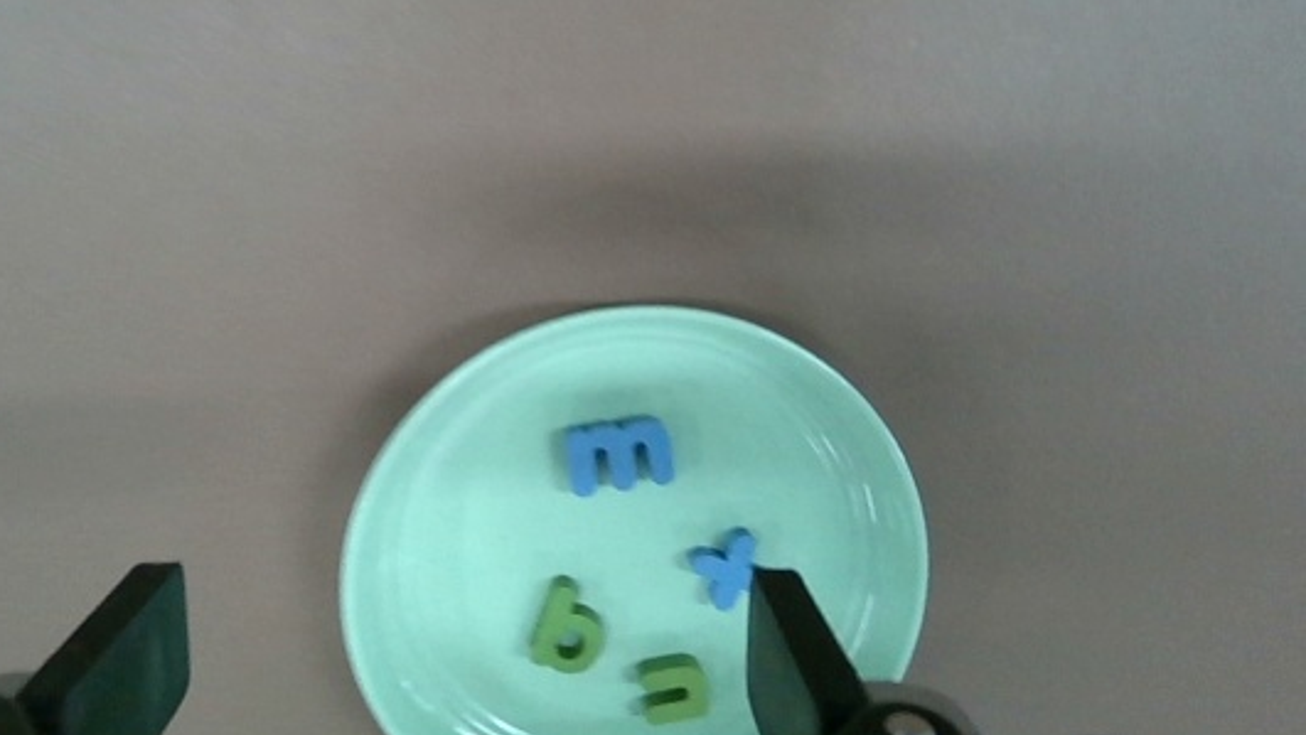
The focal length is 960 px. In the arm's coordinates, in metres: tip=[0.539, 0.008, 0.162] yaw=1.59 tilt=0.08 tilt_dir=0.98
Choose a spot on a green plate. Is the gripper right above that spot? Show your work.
Green plate: pixel (466, 522)
Where the gripper would land: (465, 390)
Gap right in the image ~ -0.001 m
Gap up in the image ~ -0.053 m
Image right, in the arm's axes = (cos(yaw), sin(yaw)) = (cos(1.59), sin(1.59)) = (-0.019, 1.000)
Image up, in the arm's axes = (-sin(yaw), cos(yaw)) = (-1.000, -0.019)
Move = gap right * image right + gap up * image up = -0.001 * (-0.019, 1.000) + (-0.053) * (-1.000, -0.019) = (0.053, 0.000) m
New position = tip + move = (0.539, 0.008) + (0.053, 0.000) = (0.592, 0.008) m
Distance to move = sqrt(0.053**2 + 0.000**2) = 0.053 m
Lined up (within 0.02 m)? 0.053 >= 0.02, so no
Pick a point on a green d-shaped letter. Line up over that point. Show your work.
Green d-shaped letter: pixel (571, 632)
Where the gripper would land: (465, 390)
Gap right in the image ~ 0.037 m
Gap up in the image ~ -0.098 m
Image right, in the arm's axes = (cos(yaw), sin(yaw)) = (cos(1.59), sin(1.59)) = (-0.019, 1.000)
Image up, in the arm's axes = (-sin(yaw), cos(yaw)) = (-1.000, -0.019)
Move = gap right * image right + gap up * image up = 0.037 * (-0.019, 1.000) + (-0.098) * (-1.000, -0.019) = (0.097, 0.039) m
New position = tip + move = (0.539, 0.008) + (0.097, 0.039) = (0.636, 0.047) m
Distance to move = sqrt(0.097**2 + 0.039**2) = 0.105 m
Lined up before the move (within 0.02 m)? 0.105 >= 0.02, so no
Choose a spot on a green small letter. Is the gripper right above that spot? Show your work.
Green small letter: pixel (675, 682)
Where the gripper would land: (465, 390)
Gap right in the image ~ 0.074 m
Gap up in the image ~ -0.115 m
Image right, in the arm's axes = (cos(yaw), sin(yaw)) = (cos(1.59), sin(1.59)) = (-0.019, 1.000)
Image up, in the arm's axes = (-sin(yaw), cos(yaw)) = (-1.000, -0.019)
Move = gap right * image right + gap up * image up = 0.074 * (-0.019, 1.000) + (-0.115) * (-1.000, -0.019) = (0.114, 0.076) m
New position = tip + move = (0.539, 0.008) + (0.114, 0.076) = (0.653, 0.084) m
Distance to move = sqrt(0.114**2 + 0.076**2) = 0.137 m
Lined up (within 0.02 m)? 0.137 >= 0.02, so no
